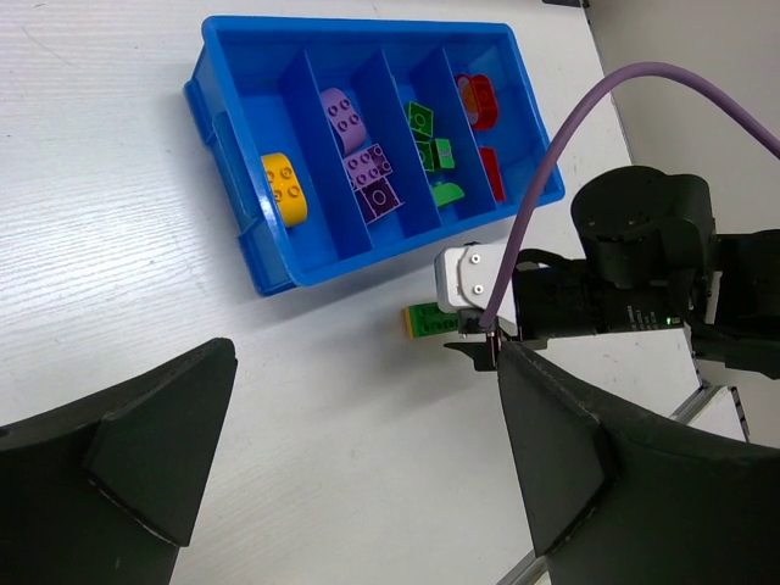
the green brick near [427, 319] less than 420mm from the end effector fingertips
Yes.
